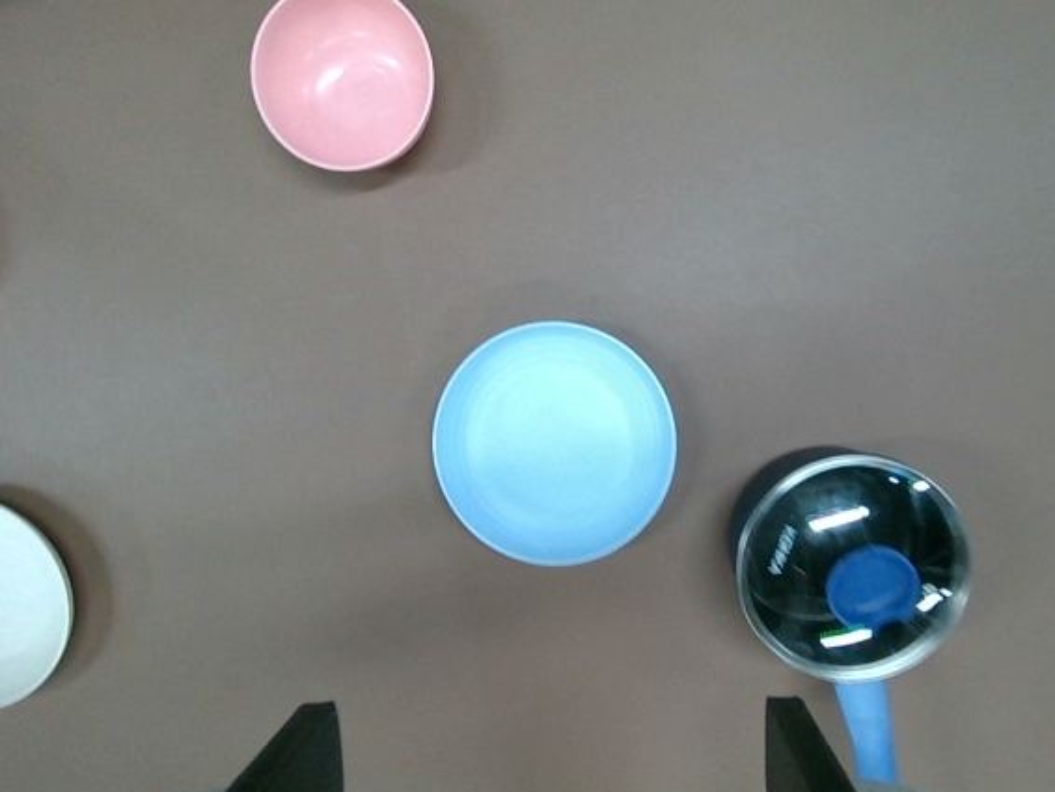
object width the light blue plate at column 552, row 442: 7.8 inches
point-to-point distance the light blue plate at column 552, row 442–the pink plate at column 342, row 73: 13.4 inches
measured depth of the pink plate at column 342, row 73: 22.6 inches
